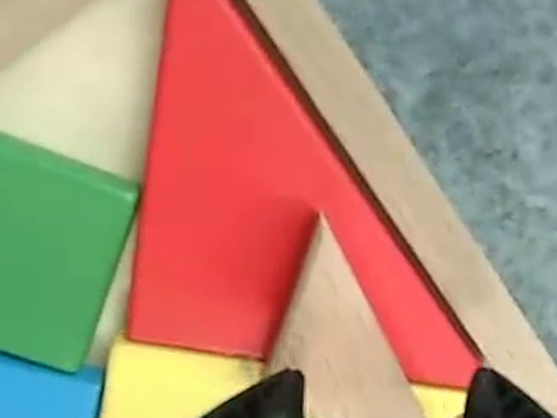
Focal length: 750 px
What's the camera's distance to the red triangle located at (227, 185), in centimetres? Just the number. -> 12.9
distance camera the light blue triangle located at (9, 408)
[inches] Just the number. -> 5.4
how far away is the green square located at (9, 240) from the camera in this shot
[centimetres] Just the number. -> 13.1
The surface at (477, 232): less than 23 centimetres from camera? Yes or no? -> yes
